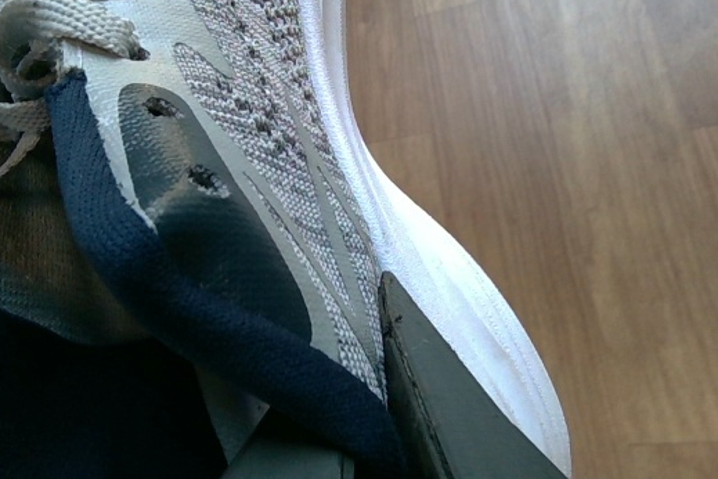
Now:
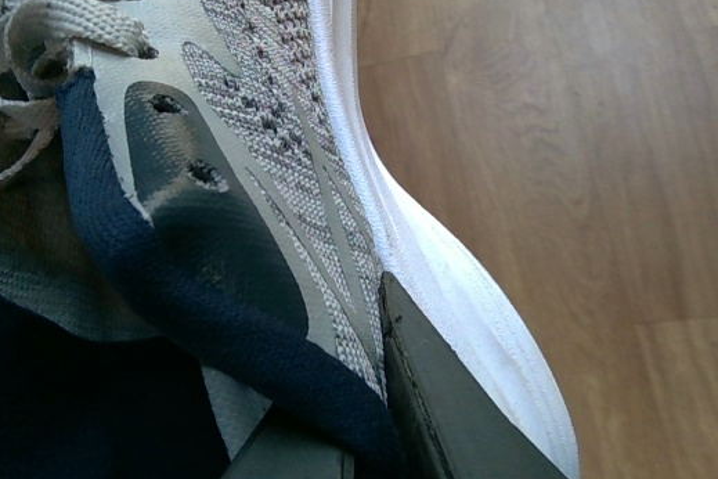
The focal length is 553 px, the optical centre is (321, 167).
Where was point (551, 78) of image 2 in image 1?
[540, 61]
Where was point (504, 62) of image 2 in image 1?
[492, 46]
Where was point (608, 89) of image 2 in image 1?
[598, 72]
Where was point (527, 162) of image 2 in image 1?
[518, 147]
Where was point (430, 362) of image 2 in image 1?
on the gripper
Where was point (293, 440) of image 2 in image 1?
on the gripper
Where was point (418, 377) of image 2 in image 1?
on the gripper
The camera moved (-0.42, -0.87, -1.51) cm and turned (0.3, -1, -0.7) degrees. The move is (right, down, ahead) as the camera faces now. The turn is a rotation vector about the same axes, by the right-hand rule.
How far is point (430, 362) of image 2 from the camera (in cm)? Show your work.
In image 1: it moves with the camera, so can't triangulate
Depth by eye ≈ 7.4 cm
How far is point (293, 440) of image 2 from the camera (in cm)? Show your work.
In image 1: it moves with the camera, so can't triangulate
Depth by eye ≈ 6.2 cm
